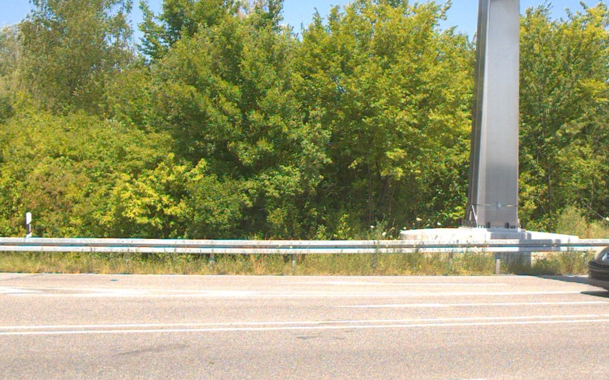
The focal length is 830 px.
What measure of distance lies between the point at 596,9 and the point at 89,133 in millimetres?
18110

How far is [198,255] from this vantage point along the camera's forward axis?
22.4 metres

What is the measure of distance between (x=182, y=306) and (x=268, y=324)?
247 cm

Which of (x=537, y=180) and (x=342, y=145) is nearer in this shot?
(x=342, y=145)

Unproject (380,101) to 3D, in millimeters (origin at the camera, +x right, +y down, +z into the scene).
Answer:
(2080, -2319, 22476)

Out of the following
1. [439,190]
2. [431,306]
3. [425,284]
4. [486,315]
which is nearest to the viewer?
[486,315]

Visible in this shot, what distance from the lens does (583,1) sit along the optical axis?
1296 inches

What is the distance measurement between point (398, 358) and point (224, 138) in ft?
47.2

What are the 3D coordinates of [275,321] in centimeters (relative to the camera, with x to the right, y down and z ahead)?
(-37, 160, 1062)

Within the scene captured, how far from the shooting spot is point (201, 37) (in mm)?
23347

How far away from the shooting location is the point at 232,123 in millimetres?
21837

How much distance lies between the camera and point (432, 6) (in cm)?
2500

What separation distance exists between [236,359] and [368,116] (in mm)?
17035

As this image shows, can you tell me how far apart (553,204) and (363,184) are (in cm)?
812

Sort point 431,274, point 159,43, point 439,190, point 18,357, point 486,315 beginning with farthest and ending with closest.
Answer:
point 439,190, point 159,43, point 431,274, point 486,315, point 18,357

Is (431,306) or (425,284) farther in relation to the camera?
(425,284)

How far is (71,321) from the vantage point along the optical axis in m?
10.7

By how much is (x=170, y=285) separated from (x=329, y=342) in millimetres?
7795

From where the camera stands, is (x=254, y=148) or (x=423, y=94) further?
(x=423, y=94)

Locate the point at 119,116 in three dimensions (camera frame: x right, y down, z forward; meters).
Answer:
(-6.16, -2.35, 28.18)

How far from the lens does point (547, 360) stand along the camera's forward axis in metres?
7.90

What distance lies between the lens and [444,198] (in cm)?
3014

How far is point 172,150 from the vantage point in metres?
22.7
